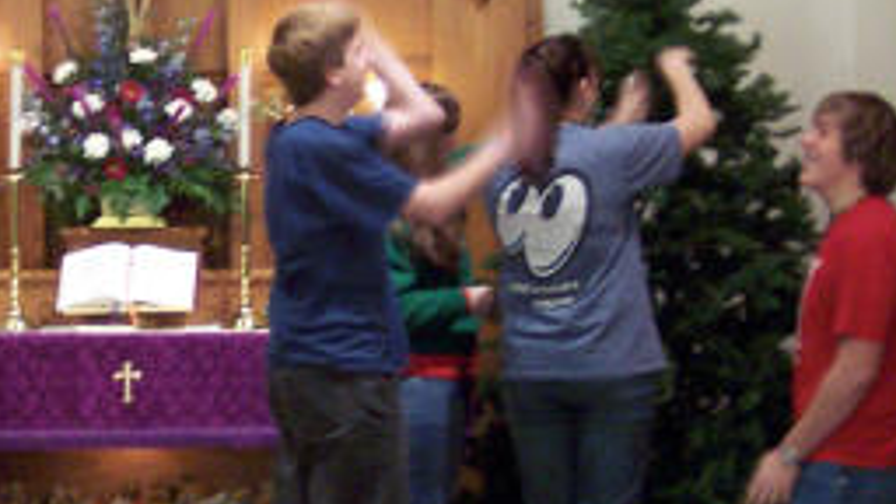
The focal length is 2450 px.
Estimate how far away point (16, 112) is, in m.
7.305
